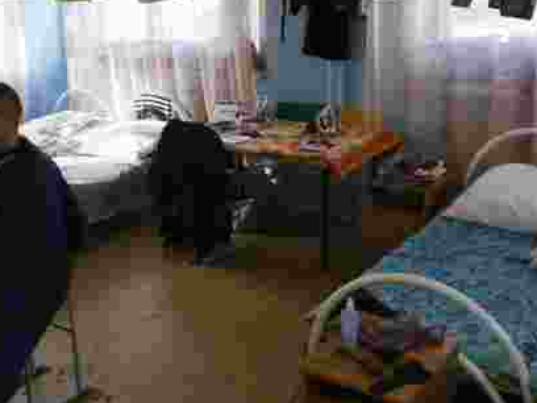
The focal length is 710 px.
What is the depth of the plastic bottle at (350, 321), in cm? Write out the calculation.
Edge pixels: (350, 298), (350, 350)
Actual span ~ 15.9 cm
Span in pixels = 350 - 298 = 52 px
Distance = focal length * actual span / span in pixels = 710 * 15.9 / 52 = 217.1 cm
